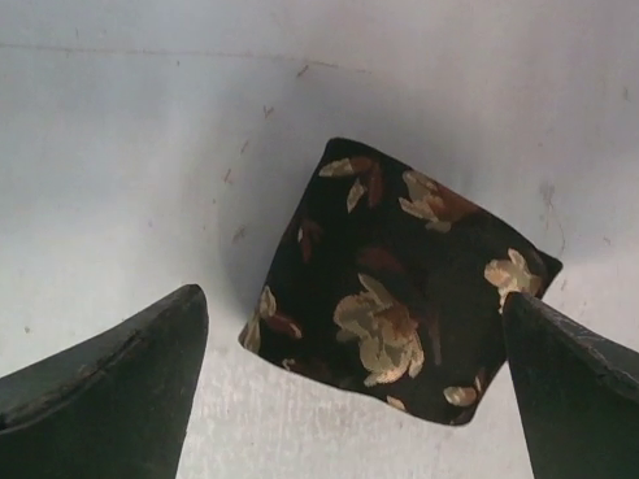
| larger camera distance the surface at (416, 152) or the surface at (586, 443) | the surface at (416, 152) |
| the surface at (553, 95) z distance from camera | 25.5 cm |
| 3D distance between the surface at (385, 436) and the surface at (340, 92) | 15.1 cm |
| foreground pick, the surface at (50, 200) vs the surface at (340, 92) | the surface at (50, 200) |
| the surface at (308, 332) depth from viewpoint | 17.2 cm |
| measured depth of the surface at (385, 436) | 25.0 cm |
